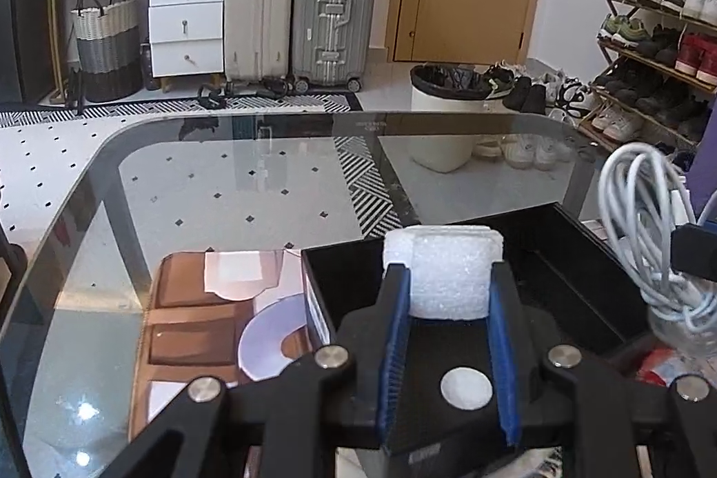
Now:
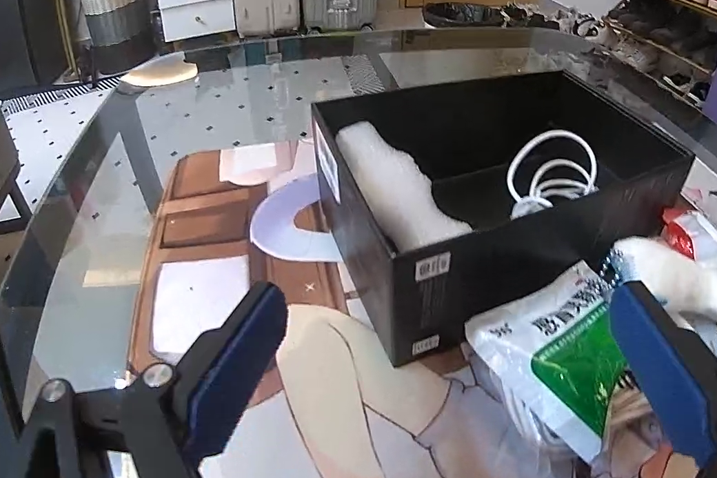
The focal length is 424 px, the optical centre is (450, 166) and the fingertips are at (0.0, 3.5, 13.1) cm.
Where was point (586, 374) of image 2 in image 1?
out of view
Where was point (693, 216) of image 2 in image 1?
[671, 362]
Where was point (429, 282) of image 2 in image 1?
[420, 462]
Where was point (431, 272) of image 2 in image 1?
[422, 456]
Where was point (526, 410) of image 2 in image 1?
out of view
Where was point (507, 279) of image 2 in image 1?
[490, 445]
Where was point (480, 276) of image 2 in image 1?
[465, 450]
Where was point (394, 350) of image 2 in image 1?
out of view
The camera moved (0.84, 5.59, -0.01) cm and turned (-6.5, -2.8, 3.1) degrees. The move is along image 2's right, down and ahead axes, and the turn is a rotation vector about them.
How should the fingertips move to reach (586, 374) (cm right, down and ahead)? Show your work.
Same point in image 1: out of view, so can't triangulate
Depth by eye: about 13.0 cm
Right of the camera: about 4.8 cm
Down from the camera: about 7.3 cm
From the fingertips = (right, down, depth) - fingertips = (4.8, 7.3, 13.0) - (0.0, 3.5, 13.1) = (4.8, 3.8, -0.1) cm
Between the fingers? no
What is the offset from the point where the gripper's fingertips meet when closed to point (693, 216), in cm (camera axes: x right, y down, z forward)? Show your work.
Same point in image 1: (671, 362)
Lens distortion: too large to triangulate
Depth by eye: about 20.6 cm
Right of the camera: about 13.4 cm
Down from the camera: about 2.8 cm
From the fingertips = (right, down, depth) - fingertips = (13.4, 2.8, 20.6) - (0.0, 3.5, 13.1) = (13.4, -0.7, 7.5) cm
Between the fingers? no
